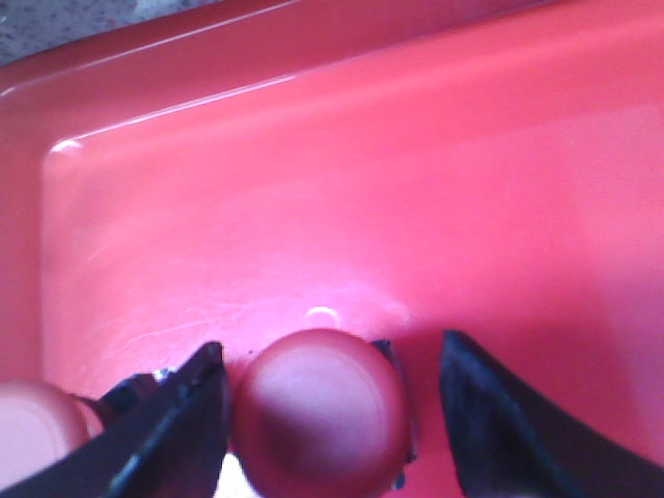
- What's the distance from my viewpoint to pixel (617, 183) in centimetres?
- Roughly 18.2 centimeters.
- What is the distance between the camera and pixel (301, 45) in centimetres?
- That's 20.3 centimeters.
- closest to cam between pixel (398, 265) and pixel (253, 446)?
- It's pixel (253, 446).
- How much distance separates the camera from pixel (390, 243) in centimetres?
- It's 19.3 centimeters away.
